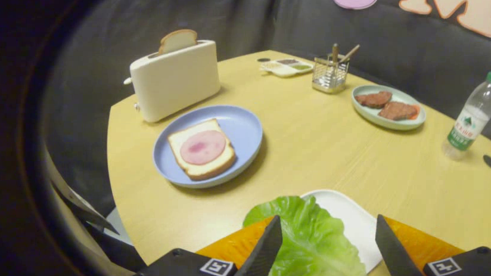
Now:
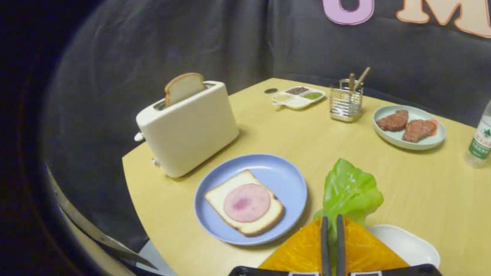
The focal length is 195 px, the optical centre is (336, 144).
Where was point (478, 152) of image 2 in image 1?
[456, 141]
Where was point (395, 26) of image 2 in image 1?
[397, 15]
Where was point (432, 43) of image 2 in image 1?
[431, 35]
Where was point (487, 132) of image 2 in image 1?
[467, 120]
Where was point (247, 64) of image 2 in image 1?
[248, 36]
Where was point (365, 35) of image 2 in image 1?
[366, 20]
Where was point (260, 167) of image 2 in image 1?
[227, 118]
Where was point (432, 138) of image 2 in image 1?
[410, 121]
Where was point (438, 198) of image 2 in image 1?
[401, 177]
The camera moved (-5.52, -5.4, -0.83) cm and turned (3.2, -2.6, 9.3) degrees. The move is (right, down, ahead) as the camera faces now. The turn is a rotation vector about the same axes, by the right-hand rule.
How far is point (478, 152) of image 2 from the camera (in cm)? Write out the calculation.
In image 1: (456, 141)
Lens distortion: too large to triangulate
Depth by eye ~ 37.1 cm
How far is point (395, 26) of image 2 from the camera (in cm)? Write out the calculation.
In image 1: (397, 15)
Lens distortion: too large to triangulate
Depth by eye ~ 57.3 cm
